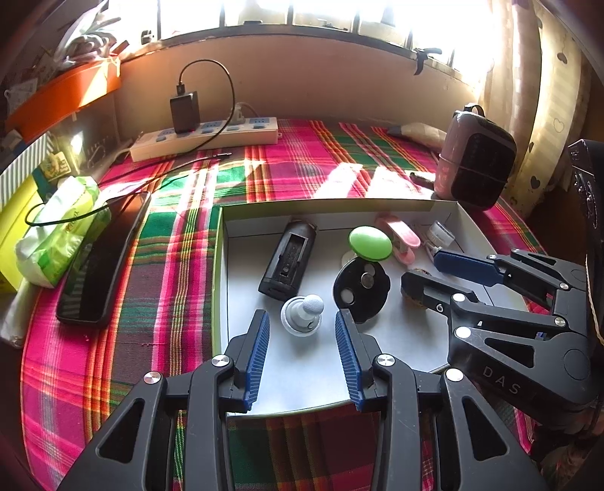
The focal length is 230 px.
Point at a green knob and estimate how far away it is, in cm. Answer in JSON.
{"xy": [370, 243], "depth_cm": 16.1}
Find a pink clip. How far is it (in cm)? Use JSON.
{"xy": [403, 237], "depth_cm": 17.8}
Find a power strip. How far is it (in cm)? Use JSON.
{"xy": [256, 130], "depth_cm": 31.0}
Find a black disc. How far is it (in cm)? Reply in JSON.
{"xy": [361, 287], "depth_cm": 15.3}
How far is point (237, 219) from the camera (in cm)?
18.0
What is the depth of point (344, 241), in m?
0.201
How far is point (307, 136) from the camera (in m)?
0.367
